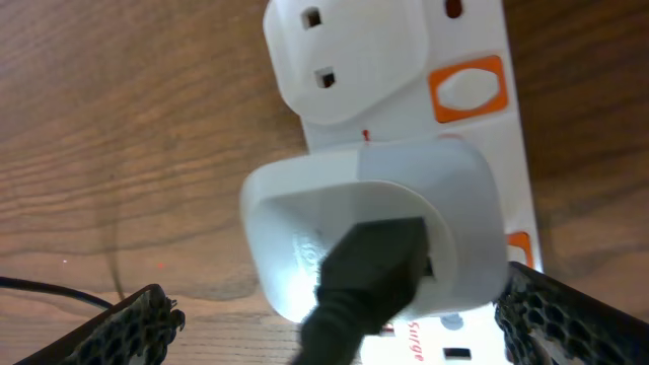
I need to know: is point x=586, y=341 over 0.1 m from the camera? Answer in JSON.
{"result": false}
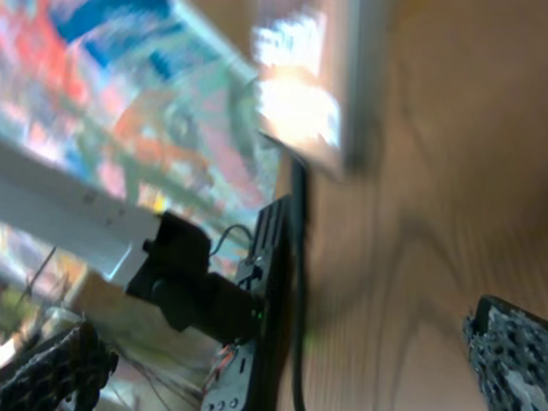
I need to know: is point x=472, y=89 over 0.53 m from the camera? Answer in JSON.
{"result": false}
